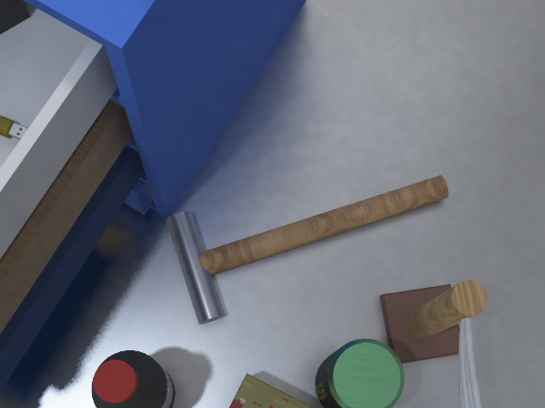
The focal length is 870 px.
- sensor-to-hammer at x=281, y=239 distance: 34.1 inches
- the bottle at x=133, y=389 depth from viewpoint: 24.5 inches
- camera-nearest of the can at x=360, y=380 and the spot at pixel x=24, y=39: The spot at pixel x=24, y=39
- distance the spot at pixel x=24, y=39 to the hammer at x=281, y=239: 14.0 inches
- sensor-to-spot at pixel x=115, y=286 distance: 34.3 inches
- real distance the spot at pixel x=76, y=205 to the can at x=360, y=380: 11.0 inches
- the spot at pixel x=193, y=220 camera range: 34.6 inches
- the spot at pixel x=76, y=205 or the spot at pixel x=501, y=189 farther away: The spot at pixel x=501, y=189
